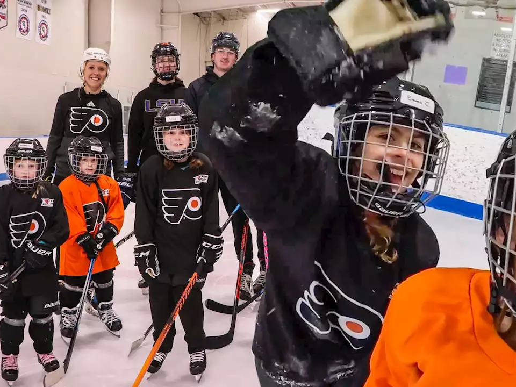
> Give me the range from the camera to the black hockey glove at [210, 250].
Its depth is about 398.6 cm.
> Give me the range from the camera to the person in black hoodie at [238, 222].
Its depth is about 499.8 cm.
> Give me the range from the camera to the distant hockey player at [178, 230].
Its depth is about 394.5 cm.
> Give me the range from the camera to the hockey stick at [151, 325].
Its depth is about 411.2 cm.
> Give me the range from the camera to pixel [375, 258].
Its depth is about 254.9 cm.
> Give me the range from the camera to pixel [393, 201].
Its depth is about 243.0 cm.
